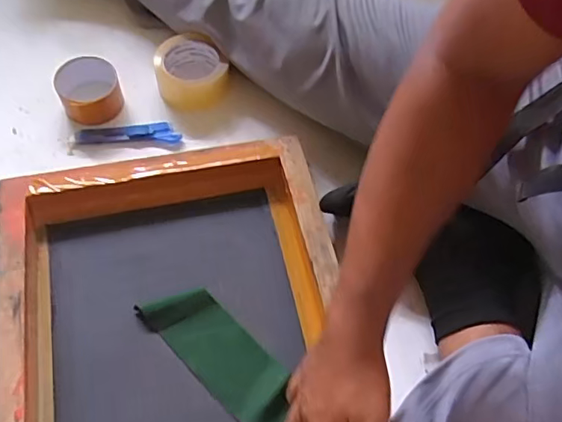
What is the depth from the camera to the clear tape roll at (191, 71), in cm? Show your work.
Edge pixels: (190, 32), (190, 109)
True span parallel to the image plane ≈ 10.9 cm
Apparent span = 109 − 32 = 77 px
Focal length ≈ 520 px
Depth = focal length × true span / apparent span = 520 × 10.9 / 77 = 73.6 cm
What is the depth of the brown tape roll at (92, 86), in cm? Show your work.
Edge pixels: (55, 90), (121, 90)
True span parallel to the image plane ≈ 9.1 cm
Apparent span = 121 − 55 = 66 px
Depth = focal length × true span / apparent span = 520 × 9.1 / 66 = 71.7 cm
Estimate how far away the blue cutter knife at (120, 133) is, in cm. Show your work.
Edge pixels: (74, 135), (181, 134)
True span parallel to the image plane ≈ 14.5 cm
Apparent span = √((181 − 74)² + (135 − 134)²) = 107 px
Depth = focal length × true span / apparent span = 520 × 14.5 / 107 = 70.5 cm
